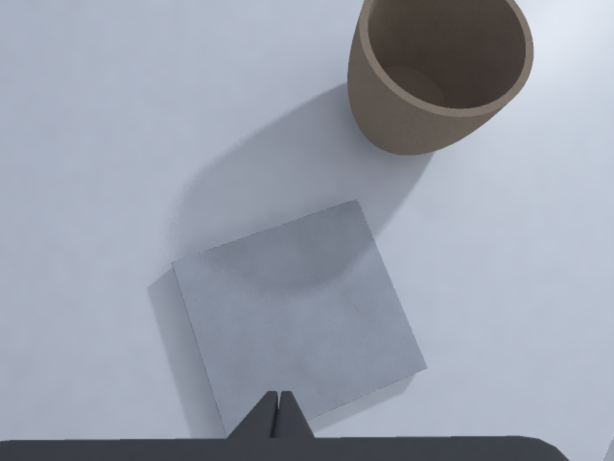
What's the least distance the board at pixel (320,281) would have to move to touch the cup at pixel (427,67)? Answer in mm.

39 millimeters

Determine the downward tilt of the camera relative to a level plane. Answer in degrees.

75 degrees

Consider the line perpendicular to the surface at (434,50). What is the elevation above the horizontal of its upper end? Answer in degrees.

16 degrees

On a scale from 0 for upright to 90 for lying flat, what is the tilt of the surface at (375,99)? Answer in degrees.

2 degrees

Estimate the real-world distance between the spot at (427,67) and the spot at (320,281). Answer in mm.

173 millimeters

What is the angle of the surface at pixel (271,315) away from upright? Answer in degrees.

90 degrees

